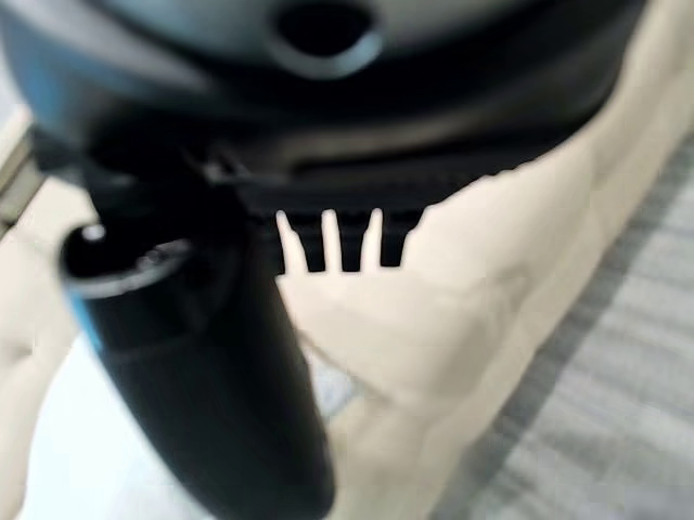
Pixel column 285, row 381 and pixel column 136, row 190: which of them is farther from the lens? Pixel column 285, row 381
Estimate how far from the lens pixel column 421, row 190 is. Roughly 68 mm
How much distance lies between pixel column 521, row 120 and pixel column 285, row 381, point to point? Roughly 69 mm
Checking: how far is pixel column 145, row 116 from my camera right now? Roughly 46 mm
